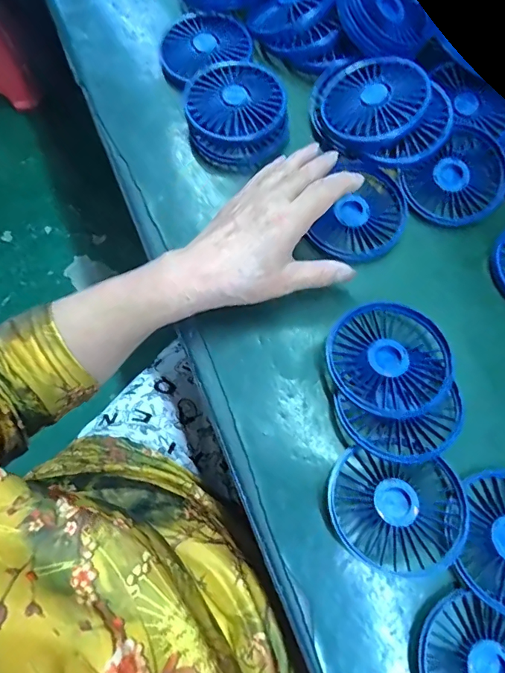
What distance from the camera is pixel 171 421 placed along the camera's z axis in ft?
1.710

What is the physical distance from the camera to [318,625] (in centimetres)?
29.0

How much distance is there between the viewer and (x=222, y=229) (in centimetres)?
30.8

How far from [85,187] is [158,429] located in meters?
0.882

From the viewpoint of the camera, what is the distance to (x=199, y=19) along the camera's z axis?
1.418ft

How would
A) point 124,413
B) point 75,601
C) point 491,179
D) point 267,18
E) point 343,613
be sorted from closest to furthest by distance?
point 75,601, point 343,613, point 491,179, point 267,18, point 124,413

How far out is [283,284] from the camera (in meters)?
0.321

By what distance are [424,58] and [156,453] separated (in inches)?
18.57

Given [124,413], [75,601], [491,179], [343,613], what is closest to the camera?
[75,601]

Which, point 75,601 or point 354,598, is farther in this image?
point 354,598

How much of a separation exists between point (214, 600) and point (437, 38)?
0.504 meters

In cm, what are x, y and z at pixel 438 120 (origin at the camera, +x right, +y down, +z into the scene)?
(15.3, -17.8, 36.4)

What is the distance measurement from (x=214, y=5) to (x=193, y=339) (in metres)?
0.335

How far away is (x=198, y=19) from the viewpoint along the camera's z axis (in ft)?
1.418

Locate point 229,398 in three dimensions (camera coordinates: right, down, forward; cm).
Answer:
(-1.7, 4.7, 33.3)

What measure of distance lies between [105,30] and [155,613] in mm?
511

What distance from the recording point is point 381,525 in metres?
0.302

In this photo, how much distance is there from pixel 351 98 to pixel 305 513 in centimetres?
33.7

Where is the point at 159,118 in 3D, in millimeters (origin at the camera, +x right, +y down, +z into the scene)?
(-86, -200, 408)

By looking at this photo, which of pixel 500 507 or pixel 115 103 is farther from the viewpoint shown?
pixel 115 103

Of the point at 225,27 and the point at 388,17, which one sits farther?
the point at 225,27

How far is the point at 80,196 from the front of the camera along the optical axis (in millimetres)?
1168

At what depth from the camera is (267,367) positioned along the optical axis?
1.121ft
